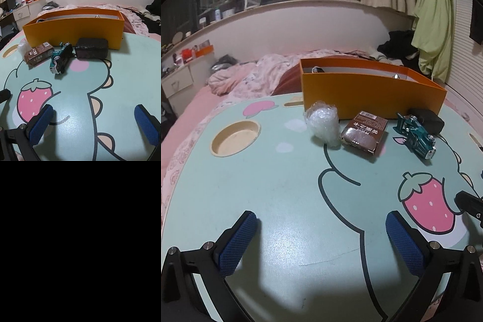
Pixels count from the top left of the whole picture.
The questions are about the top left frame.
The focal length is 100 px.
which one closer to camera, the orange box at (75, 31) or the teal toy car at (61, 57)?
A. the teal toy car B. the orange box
A
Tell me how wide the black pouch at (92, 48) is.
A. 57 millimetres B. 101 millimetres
A
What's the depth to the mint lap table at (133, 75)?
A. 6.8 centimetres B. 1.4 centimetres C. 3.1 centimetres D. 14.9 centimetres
D
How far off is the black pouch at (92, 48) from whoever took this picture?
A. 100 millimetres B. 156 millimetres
B
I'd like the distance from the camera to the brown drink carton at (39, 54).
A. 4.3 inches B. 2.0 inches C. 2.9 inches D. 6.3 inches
D
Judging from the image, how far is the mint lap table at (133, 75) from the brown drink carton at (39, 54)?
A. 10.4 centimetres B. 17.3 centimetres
B
